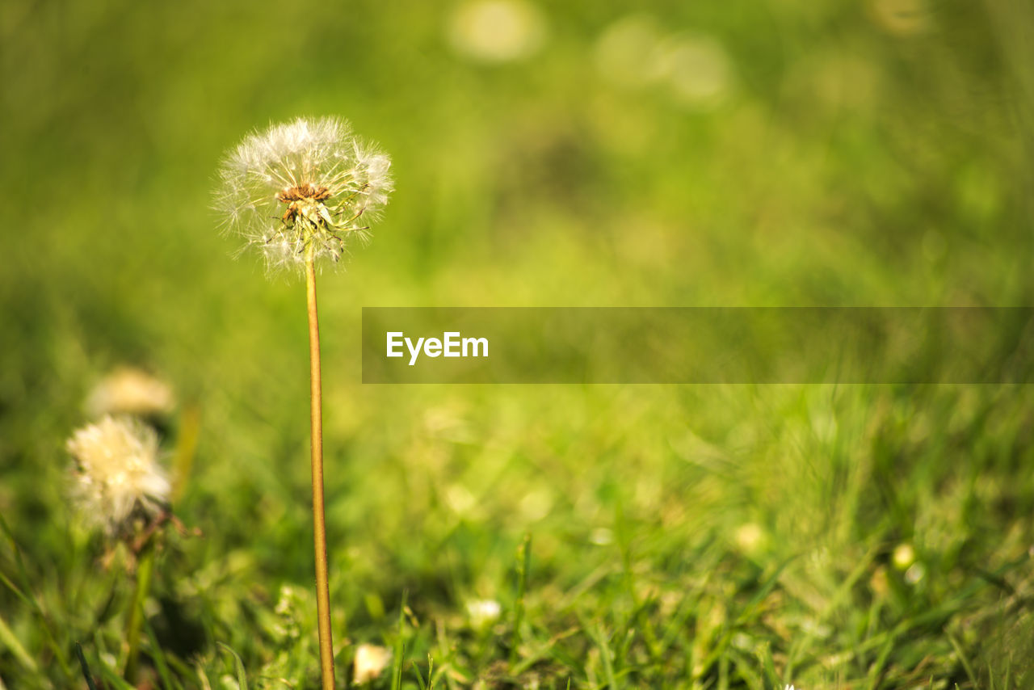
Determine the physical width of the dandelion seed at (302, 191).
40mm

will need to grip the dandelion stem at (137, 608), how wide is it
4mm

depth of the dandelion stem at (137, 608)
254mm

